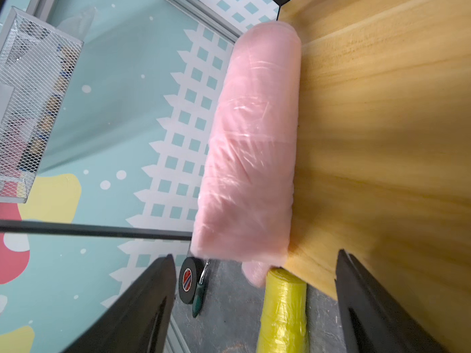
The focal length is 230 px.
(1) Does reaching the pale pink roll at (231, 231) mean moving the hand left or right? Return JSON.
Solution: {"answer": "left"}
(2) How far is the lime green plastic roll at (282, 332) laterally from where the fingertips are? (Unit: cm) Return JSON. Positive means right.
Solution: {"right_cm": 3.6}
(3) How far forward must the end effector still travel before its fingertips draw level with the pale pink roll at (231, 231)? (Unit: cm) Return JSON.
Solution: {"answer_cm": 2.6}
